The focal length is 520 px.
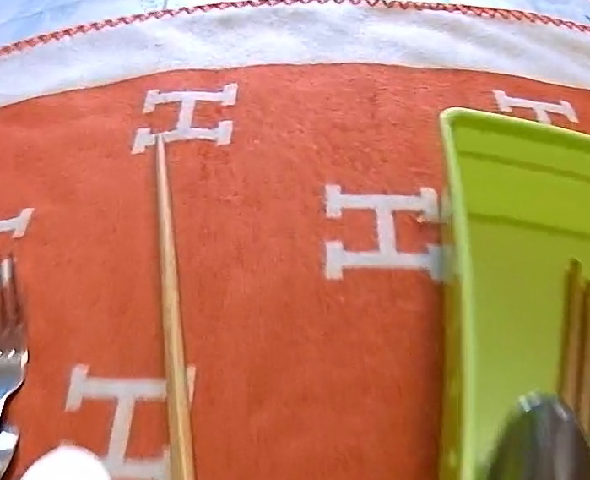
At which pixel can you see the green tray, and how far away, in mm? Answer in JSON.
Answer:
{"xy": [463, 275], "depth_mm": 131}

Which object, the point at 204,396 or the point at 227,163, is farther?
the point at 227,163

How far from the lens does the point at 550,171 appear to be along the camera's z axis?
0.579 feet

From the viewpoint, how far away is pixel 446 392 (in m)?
0.155

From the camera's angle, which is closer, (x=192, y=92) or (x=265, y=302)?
(x=265, y=302)

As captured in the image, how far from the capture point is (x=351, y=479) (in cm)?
14.4

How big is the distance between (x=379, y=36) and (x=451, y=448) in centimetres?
22.4

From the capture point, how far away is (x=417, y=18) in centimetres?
28.9

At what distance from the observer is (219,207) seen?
0.677 ft

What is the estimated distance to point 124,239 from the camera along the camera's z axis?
200mm

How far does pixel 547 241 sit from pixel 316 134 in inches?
4.19

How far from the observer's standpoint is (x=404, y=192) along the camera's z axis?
0.684ft

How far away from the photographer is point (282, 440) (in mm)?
152

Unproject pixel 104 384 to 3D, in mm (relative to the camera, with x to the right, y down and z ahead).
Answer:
(-66, 49, 164)

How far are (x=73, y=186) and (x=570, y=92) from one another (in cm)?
26.2

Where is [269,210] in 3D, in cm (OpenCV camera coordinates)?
(-1.0, -1.2, 20.4)

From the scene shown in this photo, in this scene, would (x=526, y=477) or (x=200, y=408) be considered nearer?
(x=526, y=477)

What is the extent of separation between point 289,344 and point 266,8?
22.1cm
